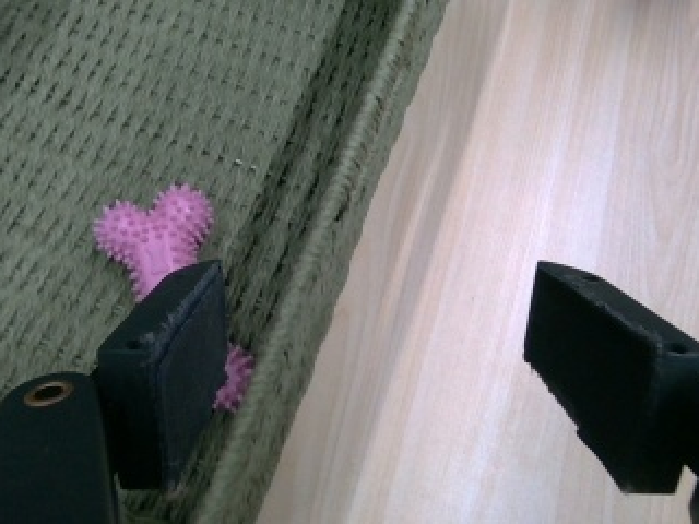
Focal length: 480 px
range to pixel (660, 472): 73 mm.
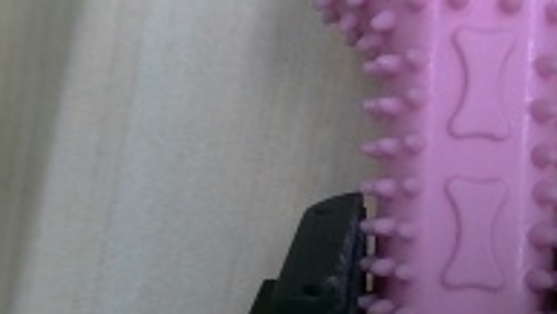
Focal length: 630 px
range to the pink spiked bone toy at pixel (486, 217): 72 mm.
